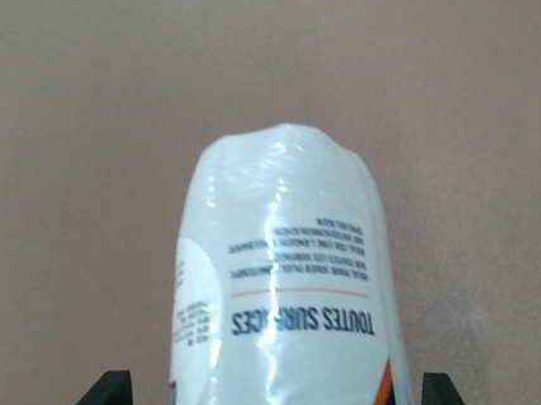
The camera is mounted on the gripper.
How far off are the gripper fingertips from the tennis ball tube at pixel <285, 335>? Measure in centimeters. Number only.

4.7

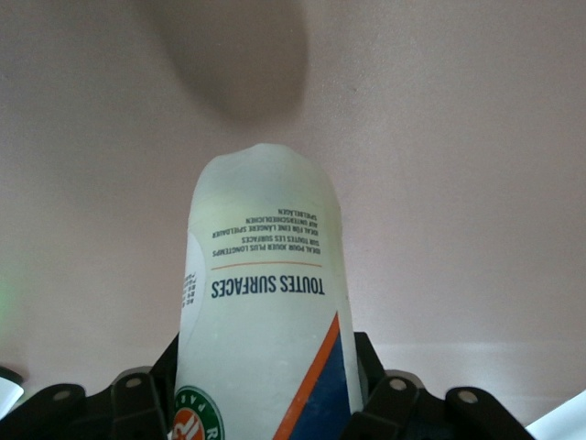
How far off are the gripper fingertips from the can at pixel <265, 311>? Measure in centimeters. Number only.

5.7

